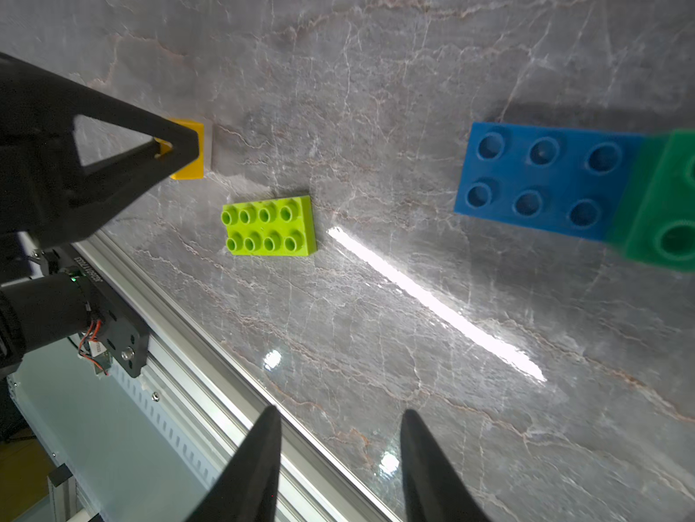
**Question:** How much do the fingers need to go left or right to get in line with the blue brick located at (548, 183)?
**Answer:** Around 70 mm to the right.

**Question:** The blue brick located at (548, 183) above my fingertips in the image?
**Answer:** Yes.

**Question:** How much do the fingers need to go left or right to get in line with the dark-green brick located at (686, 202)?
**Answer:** Around 85 mm to the right.

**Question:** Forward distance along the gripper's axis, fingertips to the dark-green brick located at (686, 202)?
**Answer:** 9 mm.

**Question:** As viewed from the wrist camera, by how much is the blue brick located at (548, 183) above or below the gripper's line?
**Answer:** Nudge it 63 mm up.

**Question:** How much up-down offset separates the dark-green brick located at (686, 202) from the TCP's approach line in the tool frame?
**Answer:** 66 mm up.

